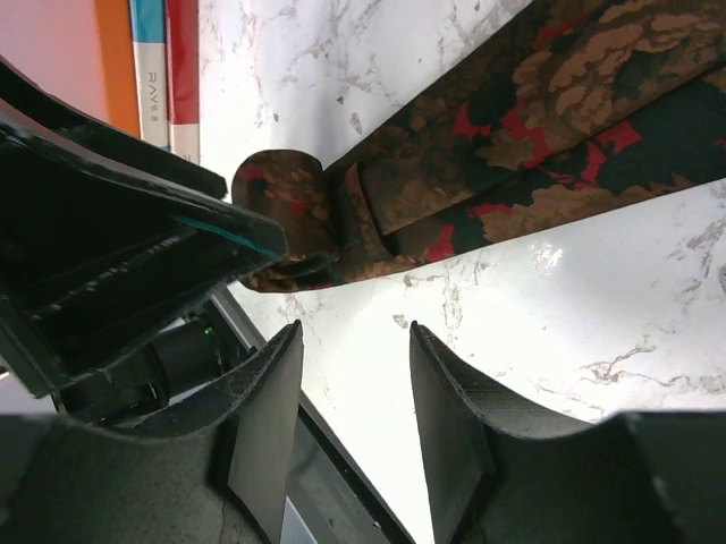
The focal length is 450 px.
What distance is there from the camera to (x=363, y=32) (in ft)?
0.66

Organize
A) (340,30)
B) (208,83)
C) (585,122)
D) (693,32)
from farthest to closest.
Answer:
(208,83) > (340,30) > (585,122) > (693,32)

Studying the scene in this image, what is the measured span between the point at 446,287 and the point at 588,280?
0.215 feet

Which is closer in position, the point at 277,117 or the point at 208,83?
the point at 277,117

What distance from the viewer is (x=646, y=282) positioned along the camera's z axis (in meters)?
0.14

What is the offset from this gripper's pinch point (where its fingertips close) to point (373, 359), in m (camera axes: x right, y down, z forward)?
(0.010, 0.031, 0.119)

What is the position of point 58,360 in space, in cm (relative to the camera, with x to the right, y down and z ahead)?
(-8.1, 2.3, 11.7)

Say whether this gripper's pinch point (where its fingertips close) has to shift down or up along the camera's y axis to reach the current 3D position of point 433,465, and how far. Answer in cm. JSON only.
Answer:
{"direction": "down", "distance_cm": 2.4}

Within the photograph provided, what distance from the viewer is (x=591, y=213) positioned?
0.14 metres

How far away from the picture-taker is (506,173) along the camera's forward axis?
152 millimetres

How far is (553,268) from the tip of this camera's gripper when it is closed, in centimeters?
7.8

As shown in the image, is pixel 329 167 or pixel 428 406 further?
pixel 329 167

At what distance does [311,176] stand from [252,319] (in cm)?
20.5

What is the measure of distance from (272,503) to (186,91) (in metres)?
0.33

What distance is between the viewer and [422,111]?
181mm

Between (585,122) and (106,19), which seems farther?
(106,19)

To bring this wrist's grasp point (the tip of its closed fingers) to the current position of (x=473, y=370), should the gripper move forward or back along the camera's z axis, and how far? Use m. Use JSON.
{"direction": "back", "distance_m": 0.047}

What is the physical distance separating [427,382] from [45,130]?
115 millimetres

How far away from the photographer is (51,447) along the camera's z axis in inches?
1.32

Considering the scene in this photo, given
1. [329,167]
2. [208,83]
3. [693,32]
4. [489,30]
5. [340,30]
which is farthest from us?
[208,83]

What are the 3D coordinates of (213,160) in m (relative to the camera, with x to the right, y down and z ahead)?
(-0.118, -0.091, 0.356)

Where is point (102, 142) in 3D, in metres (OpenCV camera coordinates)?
(-0.101, -0.051, 0.172)

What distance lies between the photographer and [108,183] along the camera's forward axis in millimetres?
119

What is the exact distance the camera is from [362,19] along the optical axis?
0.653 ft

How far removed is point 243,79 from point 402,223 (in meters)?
0.17

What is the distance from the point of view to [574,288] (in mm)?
160

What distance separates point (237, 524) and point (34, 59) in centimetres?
36.4
